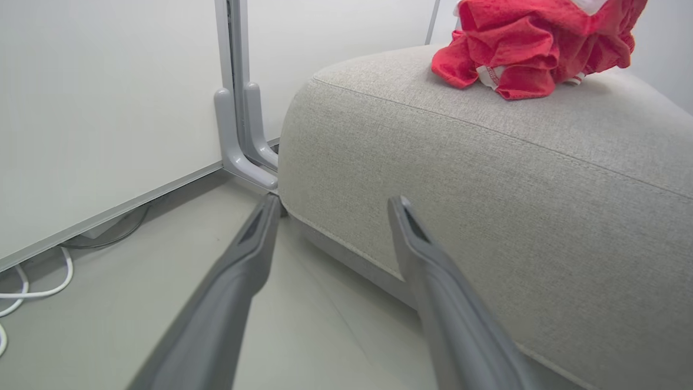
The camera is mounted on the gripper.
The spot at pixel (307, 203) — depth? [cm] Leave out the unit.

43.6

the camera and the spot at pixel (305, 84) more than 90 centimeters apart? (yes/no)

no

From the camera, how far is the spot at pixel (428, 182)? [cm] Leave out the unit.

30.7

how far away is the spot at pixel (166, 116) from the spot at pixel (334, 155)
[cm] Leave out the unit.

35.0

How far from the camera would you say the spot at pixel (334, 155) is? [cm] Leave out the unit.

36.6

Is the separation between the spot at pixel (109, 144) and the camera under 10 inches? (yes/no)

no

